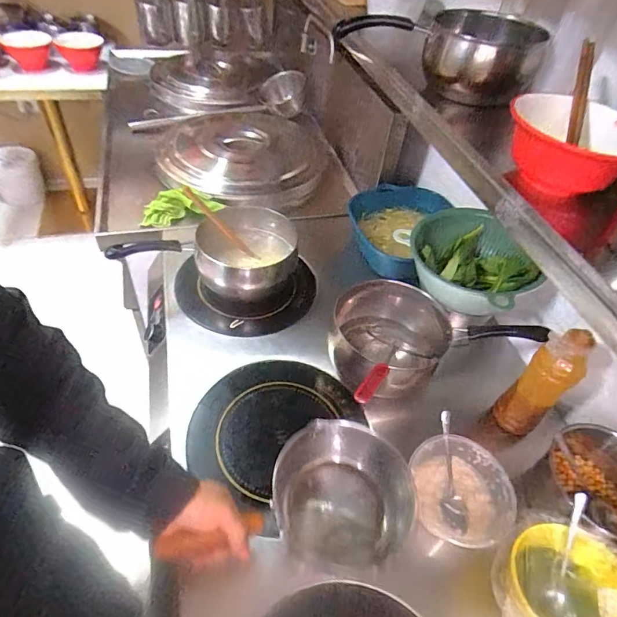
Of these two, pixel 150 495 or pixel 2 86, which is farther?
pixel 2 86

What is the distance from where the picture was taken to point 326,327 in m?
0.856

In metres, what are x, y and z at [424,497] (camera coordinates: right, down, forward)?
(0.163, 0.266, 0.613)

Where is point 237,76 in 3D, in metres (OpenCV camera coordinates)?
(-0.226, -0.742, 1.392)

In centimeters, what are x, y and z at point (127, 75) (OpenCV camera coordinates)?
(-55.6, -71.8, 133.7)

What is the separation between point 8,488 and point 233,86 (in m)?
1.344

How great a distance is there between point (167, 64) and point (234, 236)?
0.890 meters

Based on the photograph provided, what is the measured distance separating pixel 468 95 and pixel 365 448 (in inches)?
20.54

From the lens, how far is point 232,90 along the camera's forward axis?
1408 mm

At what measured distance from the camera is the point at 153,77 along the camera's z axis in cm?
130.4

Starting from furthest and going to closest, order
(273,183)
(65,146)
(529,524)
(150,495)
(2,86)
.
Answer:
1. (65,146)
2. (2,86)
3. (273,183)
4. (529,524)
5. (150,495)

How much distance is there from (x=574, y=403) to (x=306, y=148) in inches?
34.89

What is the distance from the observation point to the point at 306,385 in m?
0.750

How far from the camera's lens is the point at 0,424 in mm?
397

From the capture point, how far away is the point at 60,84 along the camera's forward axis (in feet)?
4.598

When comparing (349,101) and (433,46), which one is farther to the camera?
(349,101)

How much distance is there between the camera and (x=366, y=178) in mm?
1185

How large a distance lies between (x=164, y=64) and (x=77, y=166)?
608mm

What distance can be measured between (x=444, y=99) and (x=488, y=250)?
0.931 ft

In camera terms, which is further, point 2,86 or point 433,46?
point 2,86

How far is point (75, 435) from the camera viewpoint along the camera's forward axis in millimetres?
426

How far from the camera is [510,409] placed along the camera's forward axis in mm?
685

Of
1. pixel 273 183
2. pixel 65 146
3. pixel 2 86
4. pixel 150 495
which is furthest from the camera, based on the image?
pixel 65 146
